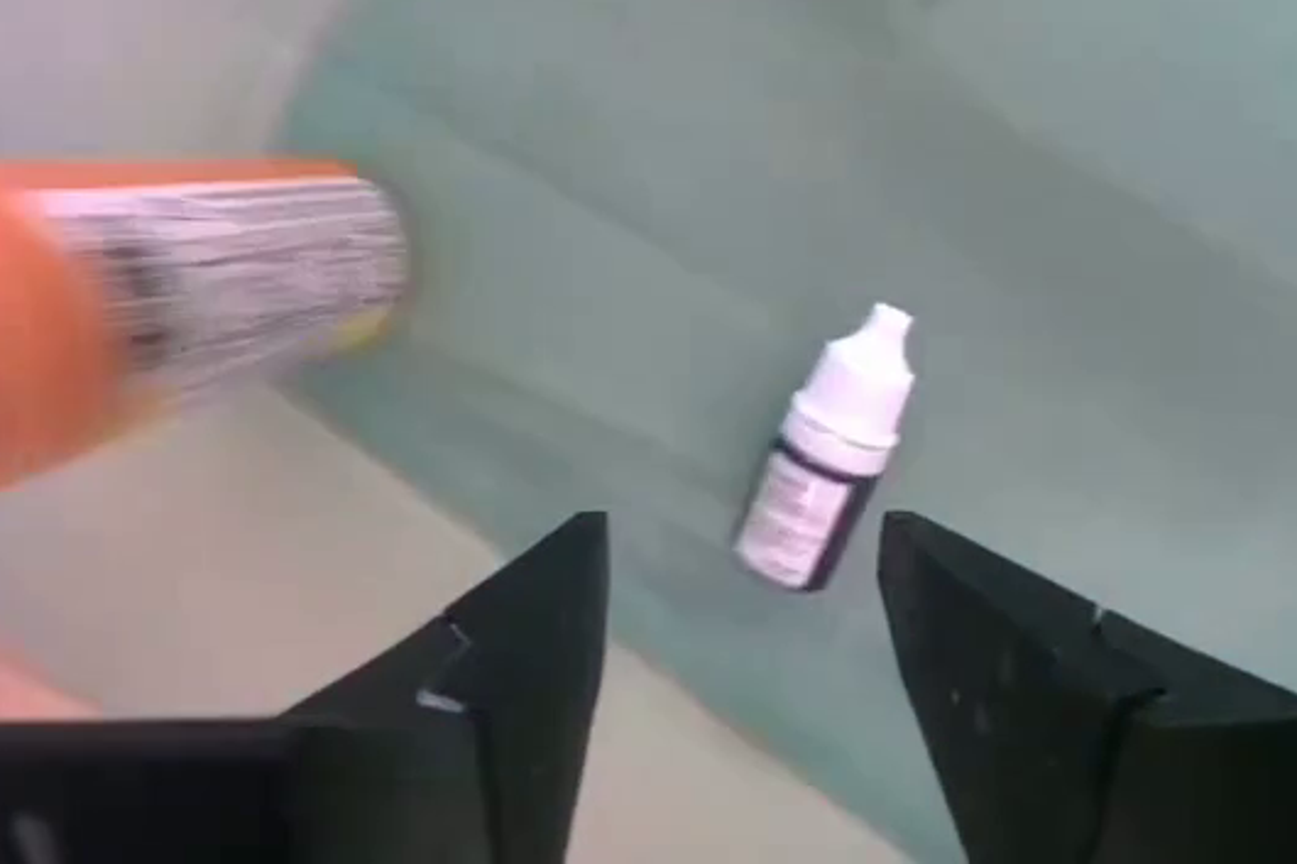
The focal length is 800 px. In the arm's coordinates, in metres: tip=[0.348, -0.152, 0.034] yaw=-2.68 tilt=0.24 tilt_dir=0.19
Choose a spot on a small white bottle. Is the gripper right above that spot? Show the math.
Small white bottle: pixel (818, 456)
Where the gripper would land: (785, 494)
Error right in the picture: about 0.004 m
Error up in the picture: about 0.007 m
Picture right, in the arm's axes = (cos(yaw), sin(yaw)) = (cos(-2.68), sin(-2.68)) = (-0.895, -0.445)
Picture up, in the arm's axes = (-sin(yaw), cos(yaw)) = (0.445, -0.895)
Move = error right * picture right + error up * picture up = 0.004 * (-0.895, -0.445) + 0.007 * (0.445, -0.895) = (0.000, -0.008) m
Goal = tip + move = (0.348, -0.152) + (0.000, -0.008) = (0.348, -0.160) m
Distance to move = sqrt(0.000^2 + (-0.008)^2) = 0.008 m
Lined up (within 0.02 m)? 0.008 < 0.02, so yes
